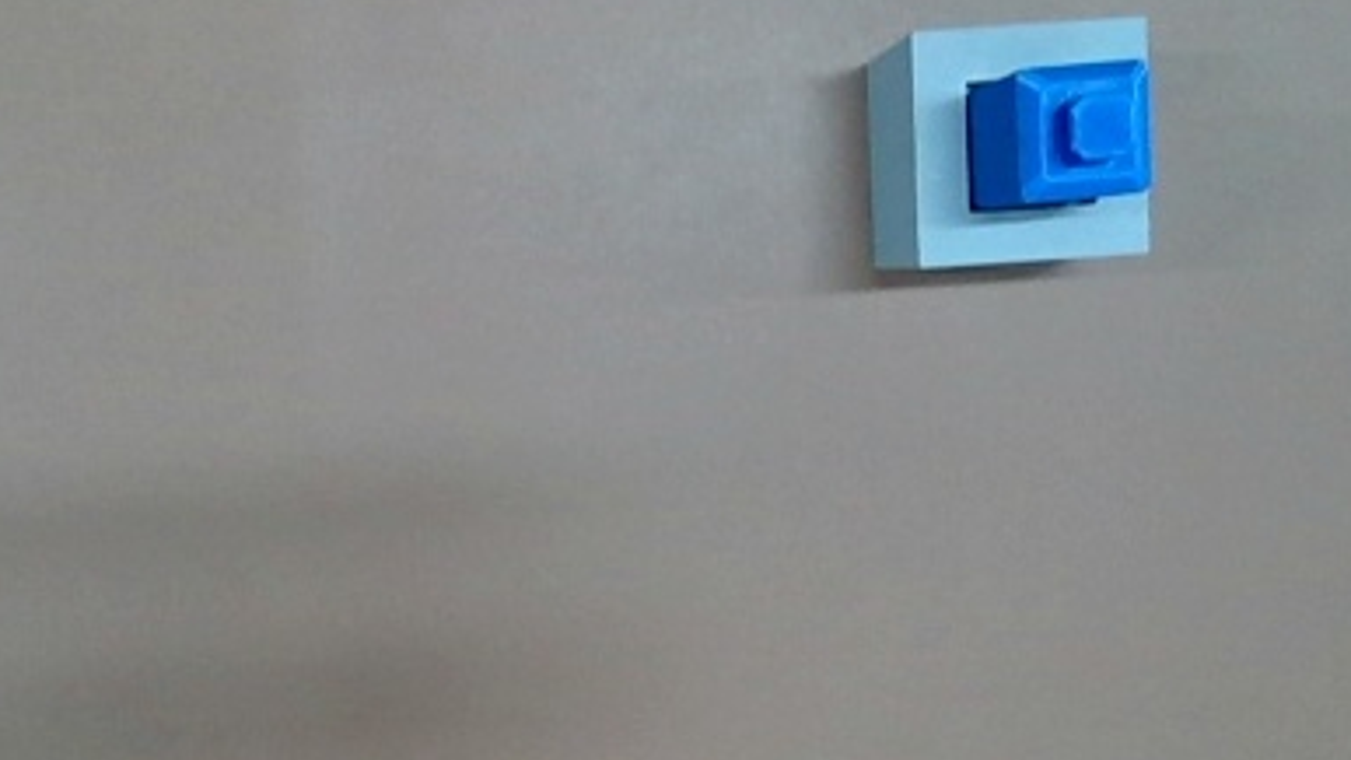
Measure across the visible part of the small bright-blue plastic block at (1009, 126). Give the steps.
Actual span: about 9.0 cm
Edge pixels: (1003, 25), (1017, 259)
Span in the image = sqrt((1017 - 1003)^2 + (259 - 25)^2) = 234 px
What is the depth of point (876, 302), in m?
0.599
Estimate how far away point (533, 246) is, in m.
0.597
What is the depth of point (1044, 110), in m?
0.473
